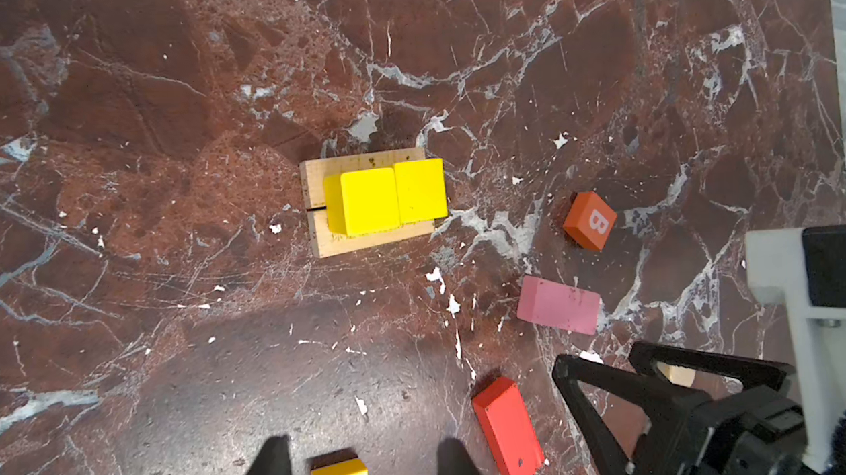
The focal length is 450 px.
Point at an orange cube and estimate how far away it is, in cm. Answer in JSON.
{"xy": [590, 220], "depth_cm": 32.9}
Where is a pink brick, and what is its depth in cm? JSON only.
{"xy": [563, 306], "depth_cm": 32.2}
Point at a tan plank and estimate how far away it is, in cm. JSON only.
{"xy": [317, 169], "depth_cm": 25.1}
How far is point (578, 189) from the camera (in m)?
0.345
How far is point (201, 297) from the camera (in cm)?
24.1
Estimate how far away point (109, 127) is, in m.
0.225
